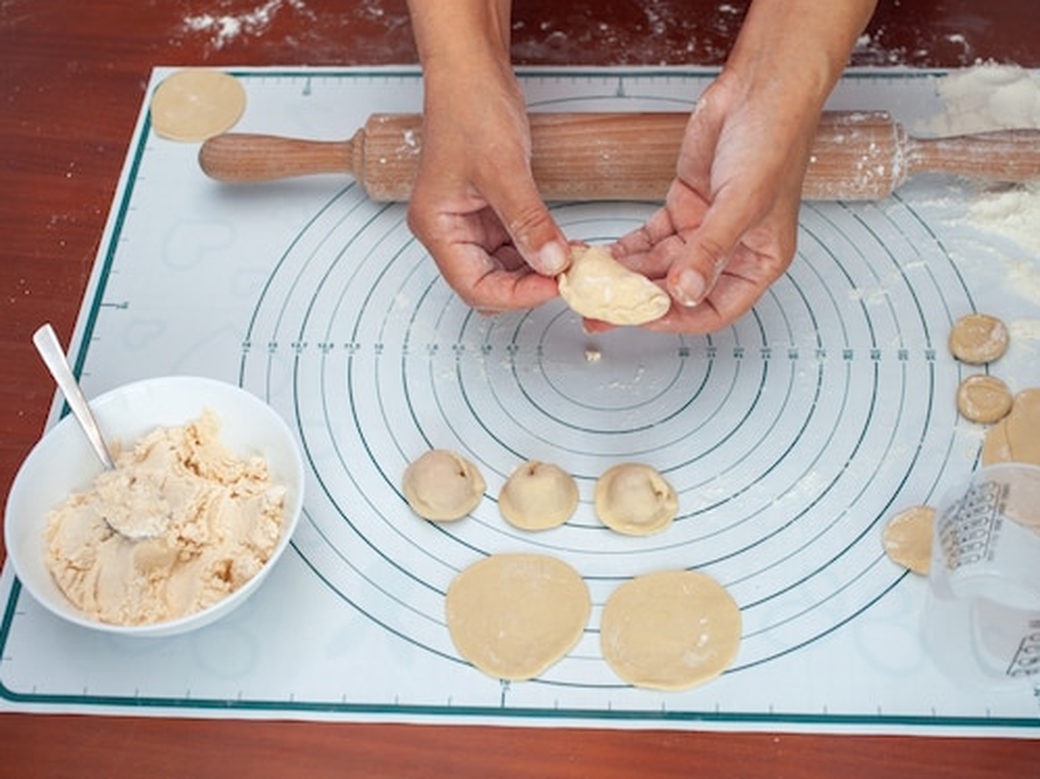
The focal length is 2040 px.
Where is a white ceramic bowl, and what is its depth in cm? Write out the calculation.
Location: (126, 428)
Opposite edges: (7, 540), (282, 419)
Size in pixels = √((282 − 7)² + (540 − 419)²) = 300 px
Actual size ≈ 13.0 cm
Distance = focal length × actual size / size in pixels = 2040 × 13.0 / 300 = 88.4 cm
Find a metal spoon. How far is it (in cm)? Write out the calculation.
Location: (71, 390)
Opposite edges: (38, 328), (111, 467)
Size in pixels = √((111 − 38)² + (467 − 328)²) = 157 px
Actual size ≈ 6.6 cm
Distance = focal length × actual size / size in pixels = 2040 × 6.6 / 157 = 85.8 cm
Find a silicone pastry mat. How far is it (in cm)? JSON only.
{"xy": [532, 386], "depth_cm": 95.0}
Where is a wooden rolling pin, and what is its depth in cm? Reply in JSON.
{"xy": [645, 157], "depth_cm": 97.9}
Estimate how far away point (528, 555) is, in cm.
88.6
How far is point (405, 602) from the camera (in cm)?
87.8
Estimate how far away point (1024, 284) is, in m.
0.977
